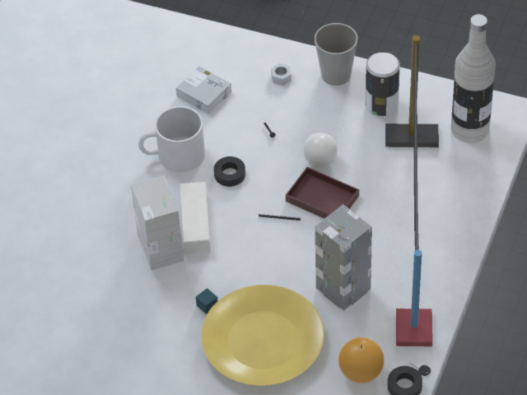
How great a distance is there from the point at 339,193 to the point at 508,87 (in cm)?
141.1

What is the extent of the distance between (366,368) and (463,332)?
3.813ft

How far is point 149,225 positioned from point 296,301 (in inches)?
11.83

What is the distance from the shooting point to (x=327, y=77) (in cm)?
369.4

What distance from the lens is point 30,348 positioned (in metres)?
3.321

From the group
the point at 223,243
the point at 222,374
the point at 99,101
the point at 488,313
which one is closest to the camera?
the point at 222,374

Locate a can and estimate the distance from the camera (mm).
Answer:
(382, 84), 3574 mm

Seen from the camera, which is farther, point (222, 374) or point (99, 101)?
point (99, 101)

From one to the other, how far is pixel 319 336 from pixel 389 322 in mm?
137

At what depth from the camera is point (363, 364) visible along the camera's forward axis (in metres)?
3.196

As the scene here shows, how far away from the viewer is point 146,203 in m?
3.334

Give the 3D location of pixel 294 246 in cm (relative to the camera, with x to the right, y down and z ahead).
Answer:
(5.8, 9.2, 345.0)

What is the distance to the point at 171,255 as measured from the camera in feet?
11.189

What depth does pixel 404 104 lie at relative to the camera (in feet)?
12.041

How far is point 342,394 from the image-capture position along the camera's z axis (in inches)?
127.39

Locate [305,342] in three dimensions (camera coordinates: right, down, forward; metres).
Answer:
(0.076, 0.261, 3.297)

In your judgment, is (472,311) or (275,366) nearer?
(275,366)

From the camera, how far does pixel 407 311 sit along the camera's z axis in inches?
130.99
